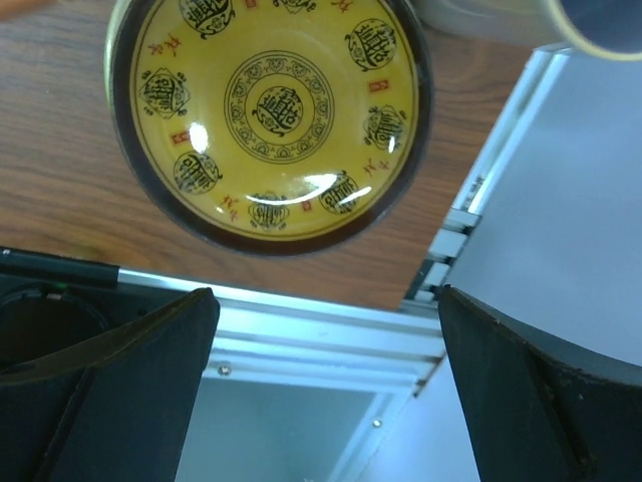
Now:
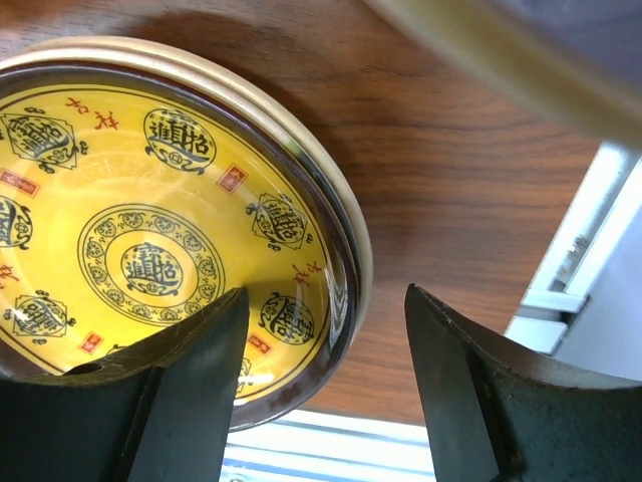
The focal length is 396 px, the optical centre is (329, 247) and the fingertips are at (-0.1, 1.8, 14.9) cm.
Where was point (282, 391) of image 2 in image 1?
[305, 242]
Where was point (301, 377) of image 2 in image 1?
[326, 236]
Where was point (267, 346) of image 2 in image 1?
[309, 207]
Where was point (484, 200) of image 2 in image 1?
[440, 136]
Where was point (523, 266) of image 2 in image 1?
[454, 183]
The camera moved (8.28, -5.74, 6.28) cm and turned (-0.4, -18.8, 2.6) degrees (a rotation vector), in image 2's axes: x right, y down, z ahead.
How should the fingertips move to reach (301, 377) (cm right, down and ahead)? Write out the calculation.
In image 1: (326, 236)
Lens distortion: small
Corrected for the turn = (326, 236) rotated by (0.4, 18.8, -2.6) degrees = (460, 230)
Disparity in x = 460 - 301 = 159 px
Pixels from centre = 460 - 329 = 131 px
Depth = (focal length × move right - pixels from centre × move ahead) / disparity = (396 × 8.28 - 131 × 6.28) / 159 = (3278.88 - 822.68) / 159 = 2456.2 / 159 = 15.4 cm
Right of the camera = (x - centre x) × depth / focal length = (301 - 329) × 15.4 / 396 = -1.1 cm
Down from the camera = (y - centre y) × depth / focal length = (377 - 247) × 15.4 / 396 = 5.1 cm
From the fingertips = (right, down, depth) - fingertips = (-1.1, 5.1, 15.4) - (-0.1, 1.8, 14.9) = (-1.0, 3.3, 0.5) cm
Between the fingers? no
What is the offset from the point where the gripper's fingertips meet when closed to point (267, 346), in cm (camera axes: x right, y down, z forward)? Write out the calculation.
In image 1: (309, 207)
Lens distortion: small
Corrected for the turn = (309, 207) rotated by (0.4, 18.8, -2.6) degrees = (440, 201)
Disparity in x = 440 - 267 = 173 px
Pixels from centre = 440 - 329 = 111 px
Depth = (focal length × move right - pixels from centre × move ahead) / disparity = (396 × 8.28 - 111 × 6.28) / 173 = (3278.88 - 697.08) / 173 = 2581.8 / 173 = 14.9 cm
Right of the camera = (x - centre x) × depth / focal length = (267 - 329) × 14.9 / 396 = -2.3 cm
Down from the camera = (y - centre y) × depth / focal length = (346 - 247) × 14.9 / 396 = 3.7 cm
From the fingertips = (right, down, depth) - fingertips = (-2.3, 3.7, 14.9) - (-0.1, 1.8, 14.9) = (-2.2, 1.9, 0.0) cm
Between the fingers? maybe
